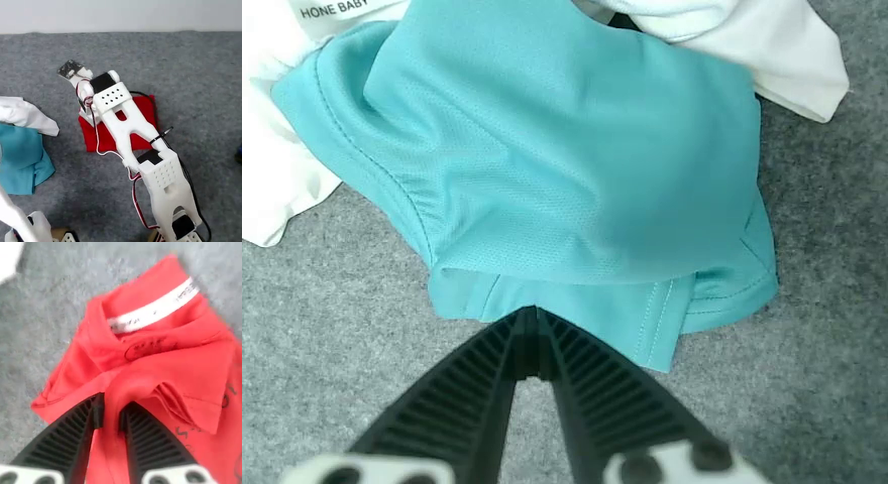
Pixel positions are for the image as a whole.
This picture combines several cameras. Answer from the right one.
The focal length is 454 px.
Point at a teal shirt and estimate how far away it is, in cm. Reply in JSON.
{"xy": [566, 162], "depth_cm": 15.6}
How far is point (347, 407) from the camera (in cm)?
25.0
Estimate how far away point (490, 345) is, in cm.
11.0
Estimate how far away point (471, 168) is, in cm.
18.0
